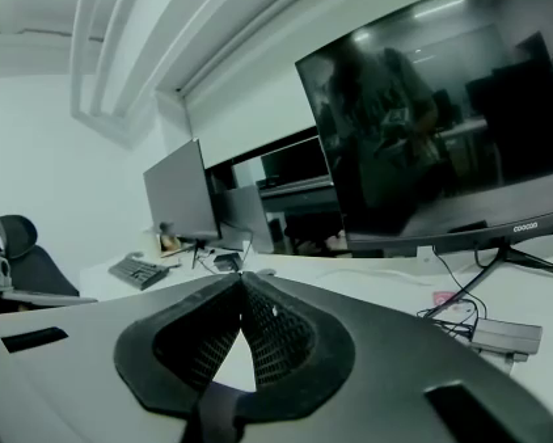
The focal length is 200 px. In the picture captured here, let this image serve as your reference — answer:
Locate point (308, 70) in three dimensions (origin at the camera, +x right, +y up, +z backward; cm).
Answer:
(6.5, 25.3, -27.7)

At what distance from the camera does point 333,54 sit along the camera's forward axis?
24.6cm

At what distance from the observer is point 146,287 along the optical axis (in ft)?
1.955

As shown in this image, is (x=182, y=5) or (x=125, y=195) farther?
(x=125, y=195)

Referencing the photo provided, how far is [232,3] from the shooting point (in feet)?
1.609

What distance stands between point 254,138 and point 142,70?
0.989 m

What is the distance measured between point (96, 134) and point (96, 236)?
924 millimetres

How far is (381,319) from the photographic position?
73 mm

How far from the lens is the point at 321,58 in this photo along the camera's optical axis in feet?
0.845

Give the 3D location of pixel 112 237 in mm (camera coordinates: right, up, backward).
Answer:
(-1380, -205, -1358)

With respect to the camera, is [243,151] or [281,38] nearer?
[281,38]

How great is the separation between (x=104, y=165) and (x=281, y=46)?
169.5 cm

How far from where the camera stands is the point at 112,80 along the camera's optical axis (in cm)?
93.7

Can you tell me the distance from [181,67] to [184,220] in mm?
889

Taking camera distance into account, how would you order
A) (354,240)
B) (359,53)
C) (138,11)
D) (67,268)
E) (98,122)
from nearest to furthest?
(359,53) → (354,240) → (138,11) → (67,268) → (98,122)

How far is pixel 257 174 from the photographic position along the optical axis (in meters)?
1.083

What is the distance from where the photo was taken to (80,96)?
83.1 cm

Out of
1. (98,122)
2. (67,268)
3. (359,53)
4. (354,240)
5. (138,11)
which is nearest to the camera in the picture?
(359,53)

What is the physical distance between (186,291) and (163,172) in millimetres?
844

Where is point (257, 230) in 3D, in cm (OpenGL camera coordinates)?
(-6.3, -2.9, -66.8)

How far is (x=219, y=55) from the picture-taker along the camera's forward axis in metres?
0.775

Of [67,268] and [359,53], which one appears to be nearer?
[359,53]

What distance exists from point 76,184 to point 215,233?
1.516 meters
